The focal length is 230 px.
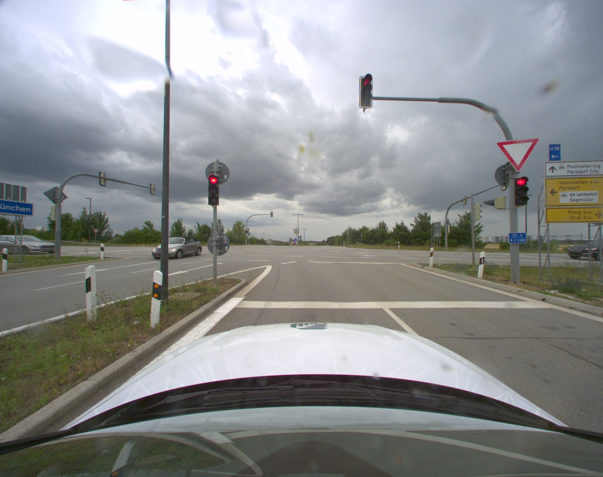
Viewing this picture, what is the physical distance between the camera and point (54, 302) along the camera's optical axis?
5.42 metres

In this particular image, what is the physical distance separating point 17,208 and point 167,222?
1471cm

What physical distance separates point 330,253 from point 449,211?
17.7m

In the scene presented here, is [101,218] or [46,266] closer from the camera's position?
[46,266]

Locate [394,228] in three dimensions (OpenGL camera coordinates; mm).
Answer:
(17900, 1666, -45484)

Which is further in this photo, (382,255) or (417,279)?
(382,255)

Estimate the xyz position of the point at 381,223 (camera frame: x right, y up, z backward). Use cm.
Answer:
(1586, 288, -4719)

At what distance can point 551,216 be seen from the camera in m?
8.47

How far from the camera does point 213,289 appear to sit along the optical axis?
233 inches

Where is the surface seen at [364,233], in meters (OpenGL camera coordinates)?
(12.46, 0.78, -47.44)

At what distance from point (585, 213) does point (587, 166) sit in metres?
1.73

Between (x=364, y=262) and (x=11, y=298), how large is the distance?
13919 millimetres

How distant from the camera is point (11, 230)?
4126 cm

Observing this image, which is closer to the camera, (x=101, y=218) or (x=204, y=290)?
(x=204, y=290)

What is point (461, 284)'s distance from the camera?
7.25 meters

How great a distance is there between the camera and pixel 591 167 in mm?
8386

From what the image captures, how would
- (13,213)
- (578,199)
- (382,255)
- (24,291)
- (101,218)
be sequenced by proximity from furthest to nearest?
(101,218)
(382,255)
(13,213)
(578,199)
(24,291)

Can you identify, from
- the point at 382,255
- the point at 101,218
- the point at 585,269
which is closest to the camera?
the point at 585,269

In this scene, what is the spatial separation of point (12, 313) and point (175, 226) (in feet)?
140

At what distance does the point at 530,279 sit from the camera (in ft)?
27.7

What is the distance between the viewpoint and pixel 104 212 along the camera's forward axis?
1571 inches

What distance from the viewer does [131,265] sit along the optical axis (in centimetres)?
1208

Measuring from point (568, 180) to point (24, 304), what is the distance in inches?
670
